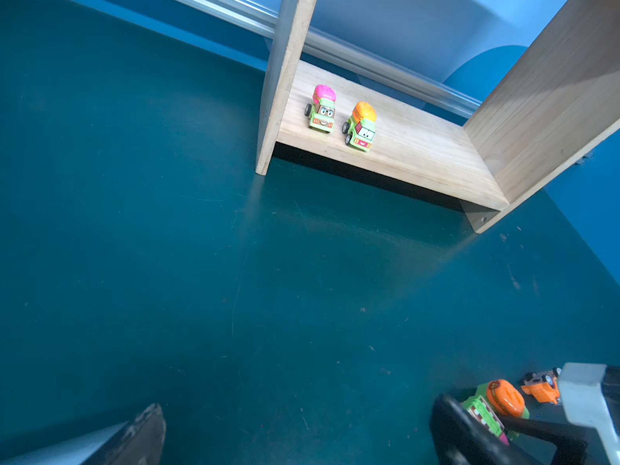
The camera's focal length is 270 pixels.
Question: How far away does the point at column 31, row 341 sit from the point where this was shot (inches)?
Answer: It's about 6.4 inches away.

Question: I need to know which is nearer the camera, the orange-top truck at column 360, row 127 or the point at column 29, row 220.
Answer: I'd say the point at column 29, row 220.

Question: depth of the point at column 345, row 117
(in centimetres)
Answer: That's 38.1 centimetres.

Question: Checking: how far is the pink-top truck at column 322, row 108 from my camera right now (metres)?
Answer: 0.318 metres from the camera.

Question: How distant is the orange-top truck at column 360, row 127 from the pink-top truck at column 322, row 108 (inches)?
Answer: It comes to 1.9 inches.

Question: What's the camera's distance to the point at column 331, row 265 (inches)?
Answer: About 12.0 inches.

